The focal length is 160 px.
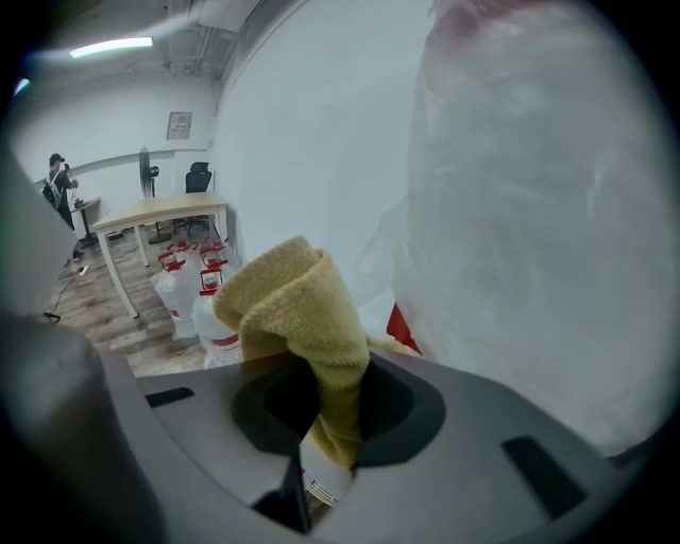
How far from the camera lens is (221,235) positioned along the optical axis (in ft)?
3.417

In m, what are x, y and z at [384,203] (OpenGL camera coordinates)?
(0.075, 0.120, -0.280)

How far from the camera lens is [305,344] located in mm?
71

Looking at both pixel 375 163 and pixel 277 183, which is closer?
pixel 375 163

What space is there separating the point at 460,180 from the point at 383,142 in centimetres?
15.8

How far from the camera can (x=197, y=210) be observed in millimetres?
850

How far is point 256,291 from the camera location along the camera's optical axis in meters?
0.072

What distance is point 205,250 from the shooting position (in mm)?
831

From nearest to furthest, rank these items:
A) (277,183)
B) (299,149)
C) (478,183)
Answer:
(478,183) < (299,149) < (277,183)

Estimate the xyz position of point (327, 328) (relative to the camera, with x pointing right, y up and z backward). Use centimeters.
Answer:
(-0.7, -2.8, -7.1)

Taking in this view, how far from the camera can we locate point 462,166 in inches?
6.97

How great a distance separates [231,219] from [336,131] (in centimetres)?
120.2

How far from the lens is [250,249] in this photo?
0.911 meters

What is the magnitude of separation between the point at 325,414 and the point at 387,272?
0.834 feet

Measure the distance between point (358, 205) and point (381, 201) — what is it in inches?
2.16

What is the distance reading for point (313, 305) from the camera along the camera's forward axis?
2.79 inches

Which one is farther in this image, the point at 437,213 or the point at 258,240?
the point at 258,240

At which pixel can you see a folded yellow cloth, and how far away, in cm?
[296, 318], 6.9 cm

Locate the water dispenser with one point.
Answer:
(530, 213)
